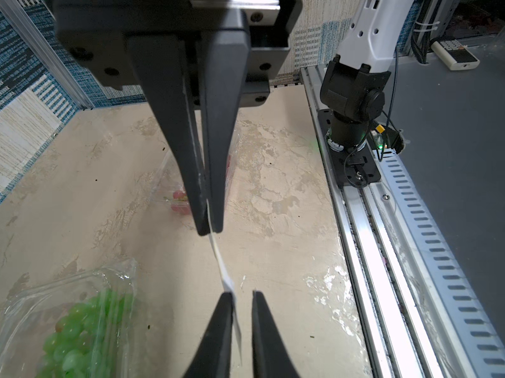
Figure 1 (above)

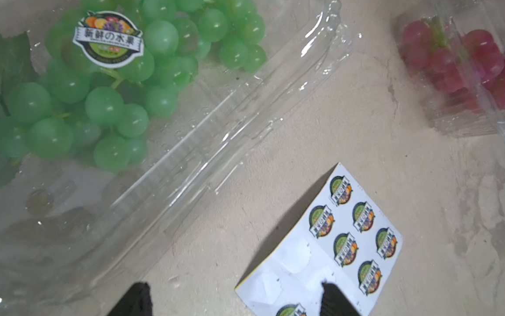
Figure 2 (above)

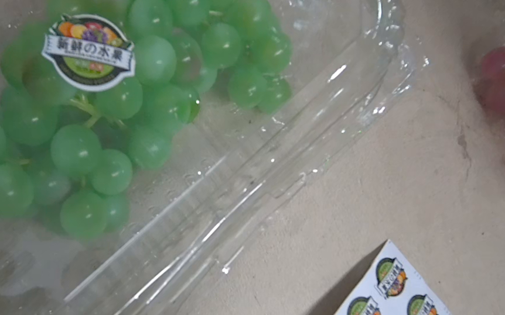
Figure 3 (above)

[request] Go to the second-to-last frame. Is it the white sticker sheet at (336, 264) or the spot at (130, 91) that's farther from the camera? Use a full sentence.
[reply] In terms of distance to the camera, between the white sticker sheet at (336, 264) and the spot at (130, 91) the larger belongs to the white sticker sheet at (336, 264).
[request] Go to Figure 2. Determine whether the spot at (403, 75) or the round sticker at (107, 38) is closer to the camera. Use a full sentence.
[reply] Weighing the spot at (403, 75) against the round sticker at (107, 38) for camera distance, the nearer is the round sticker at (107, 38).
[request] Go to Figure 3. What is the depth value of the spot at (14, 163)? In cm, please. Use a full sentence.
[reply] Along the camera's viewing axis, the spot at (14, 163) is 13.4 centimeters out.
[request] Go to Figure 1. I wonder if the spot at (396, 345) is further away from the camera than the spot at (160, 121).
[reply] yes
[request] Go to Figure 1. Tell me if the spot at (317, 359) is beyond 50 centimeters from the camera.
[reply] no
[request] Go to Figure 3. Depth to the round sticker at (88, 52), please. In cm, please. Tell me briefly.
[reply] The depth of the round sticker at (88, 52) is 11.1 centimeters.
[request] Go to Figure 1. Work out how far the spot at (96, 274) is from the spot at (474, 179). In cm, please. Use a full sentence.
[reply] A straight line from the spot at (96, 274) to the spot at (474, 179) would be 61.3 centimeters long.
